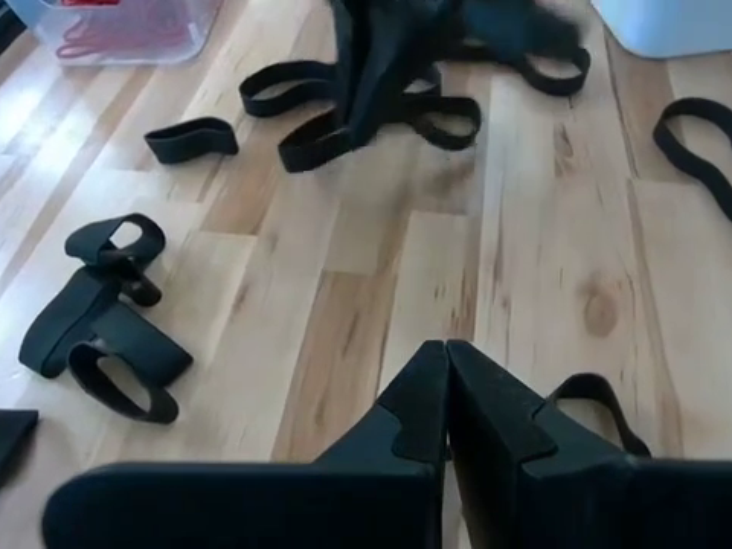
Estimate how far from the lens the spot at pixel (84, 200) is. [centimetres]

33.1 centimetres.

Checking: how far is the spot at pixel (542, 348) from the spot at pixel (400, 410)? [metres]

0.194 metres.

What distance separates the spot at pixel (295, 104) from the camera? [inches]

14.3 inches.

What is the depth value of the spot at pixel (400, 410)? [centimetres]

7.1 centimetres.

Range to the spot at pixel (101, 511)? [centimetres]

3.7 centimetres.

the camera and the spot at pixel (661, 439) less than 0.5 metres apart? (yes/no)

Yes.

